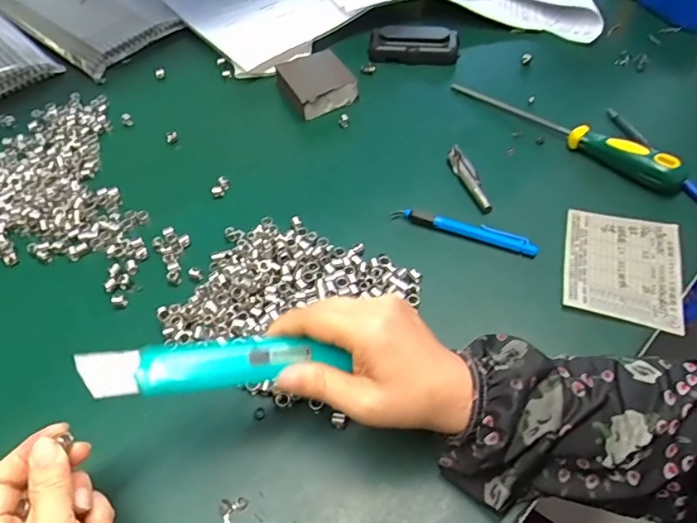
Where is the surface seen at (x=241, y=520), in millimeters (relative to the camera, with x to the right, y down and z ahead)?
(-67, 162, 319)

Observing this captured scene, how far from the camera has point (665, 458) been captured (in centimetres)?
29.0

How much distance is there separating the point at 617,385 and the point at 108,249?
40.8cm

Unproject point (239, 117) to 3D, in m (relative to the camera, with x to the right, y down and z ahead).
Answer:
(-0.122, -0.162, 0.571)

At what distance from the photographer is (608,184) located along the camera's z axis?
1.636 feet

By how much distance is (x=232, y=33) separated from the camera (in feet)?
2.196

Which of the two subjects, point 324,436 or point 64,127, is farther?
point 64,127

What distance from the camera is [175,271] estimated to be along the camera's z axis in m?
0.428

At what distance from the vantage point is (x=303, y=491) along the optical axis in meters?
0.326

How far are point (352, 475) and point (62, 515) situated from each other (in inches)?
6.47

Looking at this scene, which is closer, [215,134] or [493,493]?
[493,493]

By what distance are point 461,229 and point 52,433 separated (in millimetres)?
331

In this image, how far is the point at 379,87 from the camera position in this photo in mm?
598

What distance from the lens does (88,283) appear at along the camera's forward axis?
43.7cm

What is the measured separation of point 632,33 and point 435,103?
0.279 metres

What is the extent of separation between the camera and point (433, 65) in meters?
0.622

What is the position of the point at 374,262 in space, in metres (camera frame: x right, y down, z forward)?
(0.022, 0.001, 0.426)

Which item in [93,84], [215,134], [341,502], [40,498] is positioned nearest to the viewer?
[40,498]

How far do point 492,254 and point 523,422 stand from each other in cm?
19.2

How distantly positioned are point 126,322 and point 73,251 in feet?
0.298

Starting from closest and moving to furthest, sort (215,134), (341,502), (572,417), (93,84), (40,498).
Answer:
(40,498)
(572,417)
(341,502)
(215,134)
(93,84)

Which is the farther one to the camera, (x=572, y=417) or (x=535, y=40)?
(x=535, y=40)

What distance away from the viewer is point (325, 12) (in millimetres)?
660
